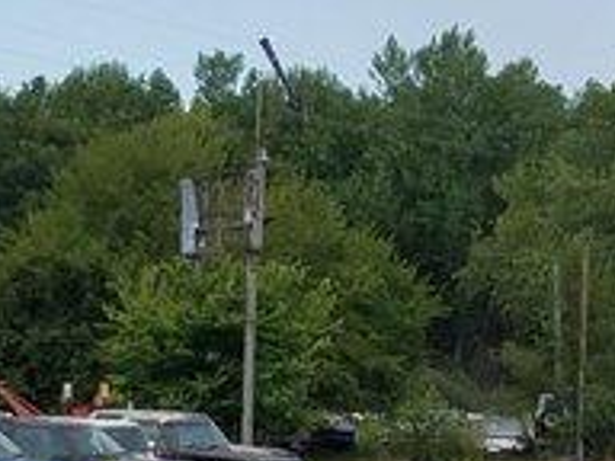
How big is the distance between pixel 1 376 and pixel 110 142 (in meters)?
17.0

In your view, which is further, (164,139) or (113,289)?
(164,139)

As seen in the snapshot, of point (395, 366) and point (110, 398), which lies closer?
point (110, 398)

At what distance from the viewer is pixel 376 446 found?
61172 millimetres

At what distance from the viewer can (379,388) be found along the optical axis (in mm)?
70027

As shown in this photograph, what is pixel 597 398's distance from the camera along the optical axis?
69.0 m

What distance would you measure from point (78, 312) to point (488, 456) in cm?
1722

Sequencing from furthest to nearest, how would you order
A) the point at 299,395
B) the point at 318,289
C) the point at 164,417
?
the point at 318,289 → the point at 299,395 → the point at 164,417

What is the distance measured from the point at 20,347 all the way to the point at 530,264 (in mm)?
23397

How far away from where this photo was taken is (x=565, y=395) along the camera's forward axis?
233 ft

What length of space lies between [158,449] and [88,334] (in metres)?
28.8

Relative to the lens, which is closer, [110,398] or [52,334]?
[110,398]

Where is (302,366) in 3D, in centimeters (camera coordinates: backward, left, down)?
(-4620, 10, 304)

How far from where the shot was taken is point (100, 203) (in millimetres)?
71806

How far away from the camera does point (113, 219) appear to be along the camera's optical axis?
2785 inches

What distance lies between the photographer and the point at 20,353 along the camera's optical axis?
2335 inches

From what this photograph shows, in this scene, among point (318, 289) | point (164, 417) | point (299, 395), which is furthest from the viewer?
point (318, 289)

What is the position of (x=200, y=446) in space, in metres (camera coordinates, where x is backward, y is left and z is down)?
(-32.26, 1.66, 3.36)

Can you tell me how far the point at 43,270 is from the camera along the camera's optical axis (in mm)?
60666

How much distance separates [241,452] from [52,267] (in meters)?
29.8

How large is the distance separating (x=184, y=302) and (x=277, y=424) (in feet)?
11.5

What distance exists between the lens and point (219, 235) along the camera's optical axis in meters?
41.7

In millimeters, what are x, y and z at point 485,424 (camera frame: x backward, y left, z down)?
(-71462, -6168, 6708)
